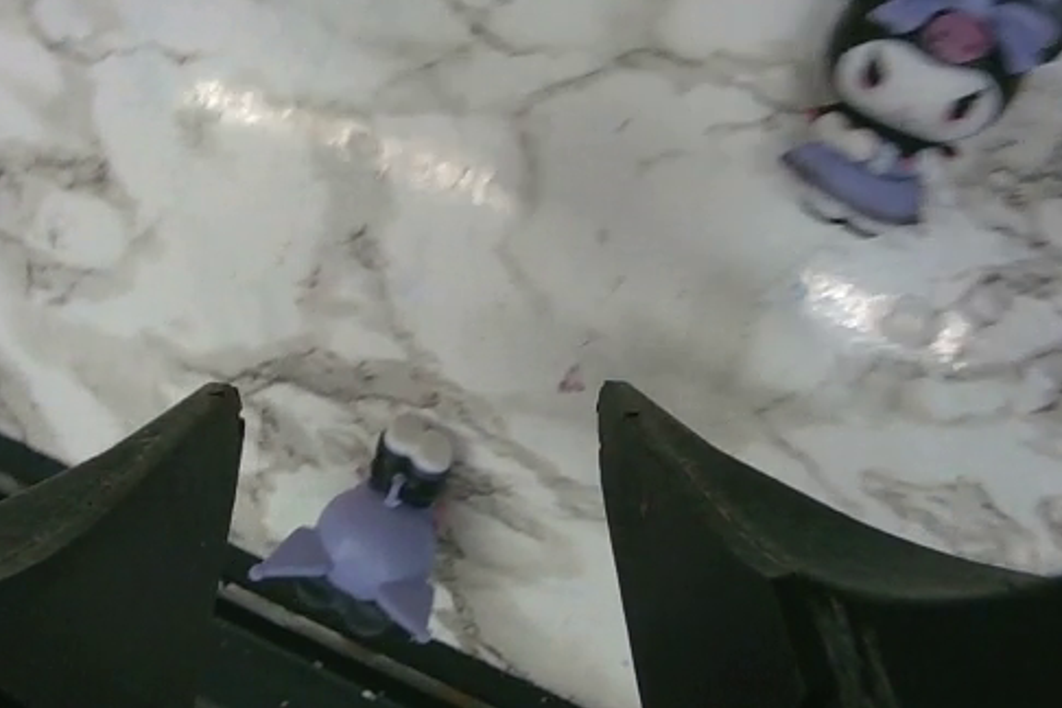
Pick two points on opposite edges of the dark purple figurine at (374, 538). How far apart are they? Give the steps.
True span: about 6.3 cm
Edge pixels: (337, 611), (434, 425)
Apparent span = sqrt((434 - 337)^2 + (611 - 425)^2) = 210 px
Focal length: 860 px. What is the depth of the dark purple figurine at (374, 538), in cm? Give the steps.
Depth = focal length * true span / apparent span = 860 * 6.3 / 210 = 25.8 cm
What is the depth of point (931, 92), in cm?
16.3
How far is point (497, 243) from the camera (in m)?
0.233
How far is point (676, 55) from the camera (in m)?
0.204
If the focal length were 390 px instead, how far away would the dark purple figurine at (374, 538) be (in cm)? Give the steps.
Depth = focal length * true span / apparent span = 390 * 6.3 / 210 = 11.7 cm
